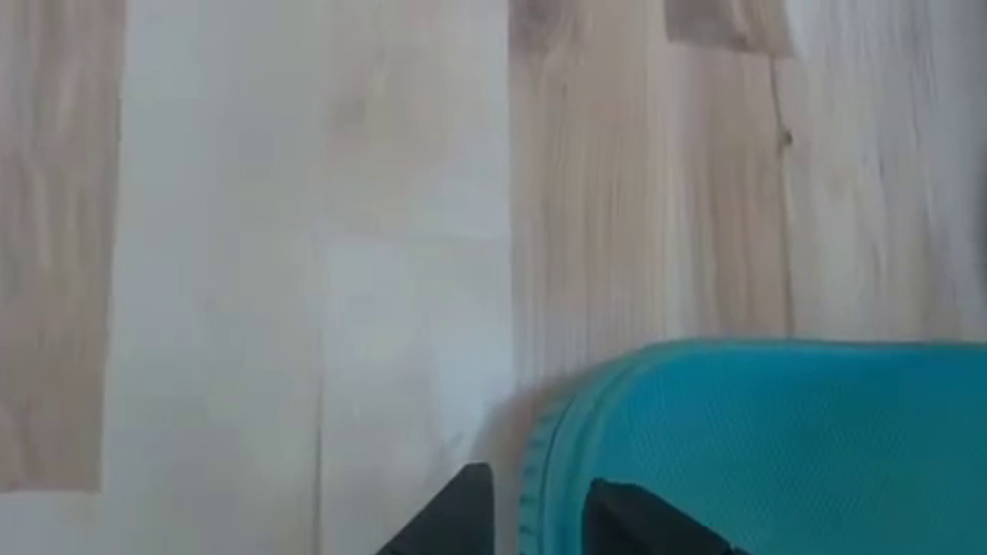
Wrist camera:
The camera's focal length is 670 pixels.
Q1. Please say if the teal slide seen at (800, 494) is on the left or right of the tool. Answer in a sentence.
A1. In the photo, the teal slide seen at (800, 494) is found to the right of the gripper.

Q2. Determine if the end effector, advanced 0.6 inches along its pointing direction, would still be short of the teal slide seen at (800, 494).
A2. yes

